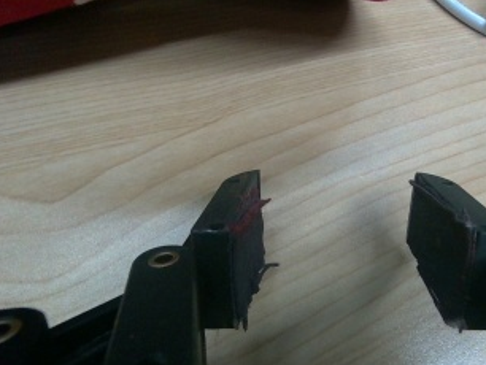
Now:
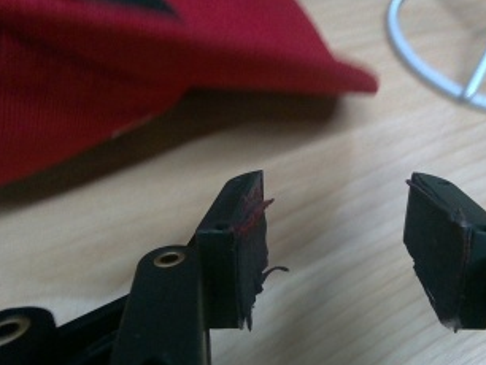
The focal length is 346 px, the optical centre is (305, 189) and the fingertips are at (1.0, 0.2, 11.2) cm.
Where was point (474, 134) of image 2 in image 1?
out of view
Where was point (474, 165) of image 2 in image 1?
out of view
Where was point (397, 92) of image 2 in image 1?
[417, 15]
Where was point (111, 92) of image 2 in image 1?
out of view
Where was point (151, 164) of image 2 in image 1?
[127, 59]
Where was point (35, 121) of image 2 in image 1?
out of view
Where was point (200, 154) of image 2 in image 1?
[187, 55]
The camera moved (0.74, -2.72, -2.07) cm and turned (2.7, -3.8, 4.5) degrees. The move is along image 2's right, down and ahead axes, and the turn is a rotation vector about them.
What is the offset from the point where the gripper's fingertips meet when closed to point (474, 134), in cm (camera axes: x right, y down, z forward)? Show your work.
Same point in image 1: out of view, so can't triangulate
Depth by eye ≈ 17.2 cm
Right of the camera = (x − centre x) × depth / focal length = (474 − 305) × 17.2 / 346 = 8.4 cm
Down from the camera = (y − centre y) × depth / focal length = (134 − 189) × 17.2 / 346 = -2.7 cm
Offset = (right, down, depth) − fingertips = (8.4, -2.7, 17.2) − (1.0, 0.2, 11.2) = (7.4, -2.9, 6.0) cm
If I closed now, would that point be between the fingertips? no
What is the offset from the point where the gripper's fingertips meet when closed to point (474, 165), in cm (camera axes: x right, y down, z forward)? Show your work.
Same point in image 1: out of view, so can't triangulate
Depth by eye ≈ 16.3 cm
Right of the camera = (x − centre x) × depth / focal length = (474 − 305) × 16.3 / 346 = 8.0 cm
Down from the camera = (y − centre y) × depth / focal length = (165 − 189) × 16.3 / 346 = -1.1 cm
Offset = (right, down, depth) − fingertips = (8.0, -1.1, 16.3) − (1.0, 0.2, 11.2) = (7.0, -1.3, 5.1) cm
If I closed now, would that point be between the fingertips? no
